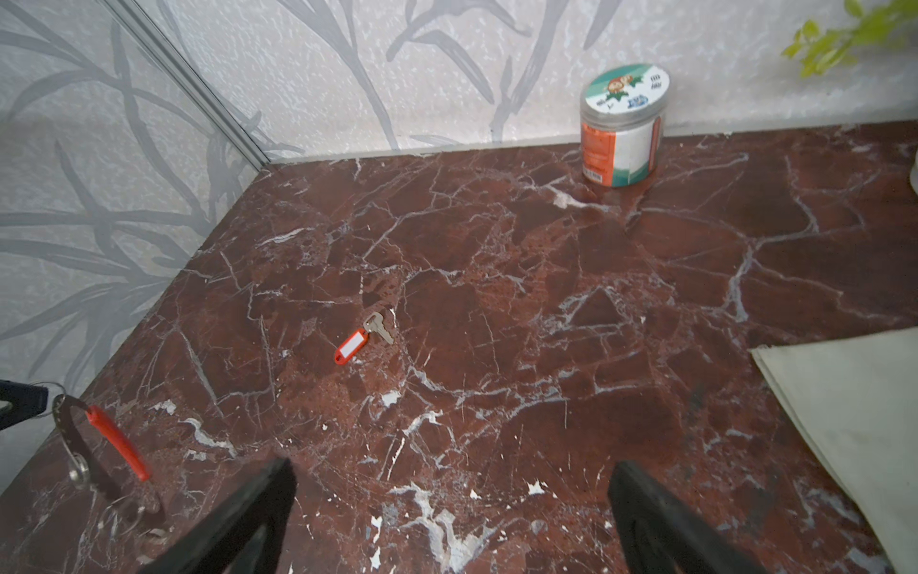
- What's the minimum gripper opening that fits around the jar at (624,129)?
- 8.1 cm
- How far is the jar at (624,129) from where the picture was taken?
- 32.0 cm
